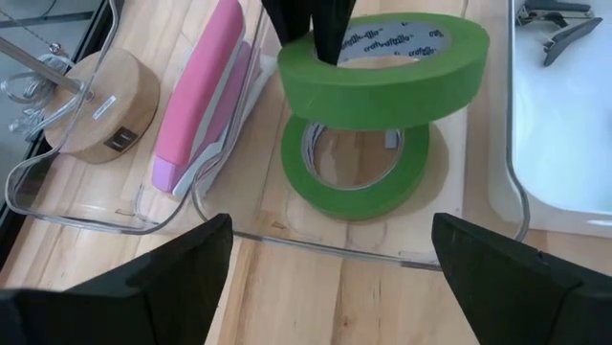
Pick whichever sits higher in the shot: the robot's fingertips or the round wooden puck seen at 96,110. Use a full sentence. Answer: In the shot, the round wooden puck seen at 96,110 appears higher than the robot's fingertips.
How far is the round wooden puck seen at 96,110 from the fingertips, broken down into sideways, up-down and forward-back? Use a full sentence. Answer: Along the gripper's own axes, the round wooden puck seen at 96,110 is offset from the fingertips by 25.5 cm to the left, 0.5 cm up and 25.9 cm forward.
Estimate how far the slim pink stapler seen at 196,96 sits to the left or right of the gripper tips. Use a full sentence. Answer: The TCP must translate sideways to align with the slim pink stapler seen at 196,96, by 10.4 cm to the left.
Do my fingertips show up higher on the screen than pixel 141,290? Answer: Yes.
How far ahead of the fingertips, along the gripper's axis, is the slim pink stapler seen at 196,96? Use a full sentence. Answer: The forward offset of the slim pink stapler seen at 196,96 from the gripper's fingertips along the approach axis is 16.7 cm.
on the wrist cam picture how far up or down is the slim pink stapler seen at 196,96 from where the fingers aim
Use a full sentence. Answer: In the end effector frame, the vertical misalignment between the approach axis and the slim pink stapler seen at 196,96 is 3.0 cm up.
